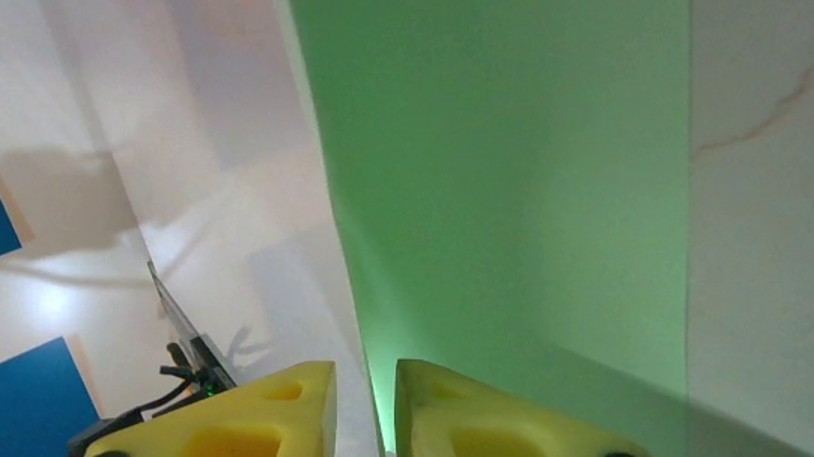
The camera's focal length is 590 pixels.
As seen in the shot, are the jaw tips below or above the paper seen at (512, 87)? below
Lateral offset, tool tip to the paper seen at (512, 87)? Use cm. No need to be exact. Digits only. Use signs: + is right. 2
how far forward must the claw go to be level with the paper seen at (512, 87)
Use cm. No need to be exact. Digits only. 2
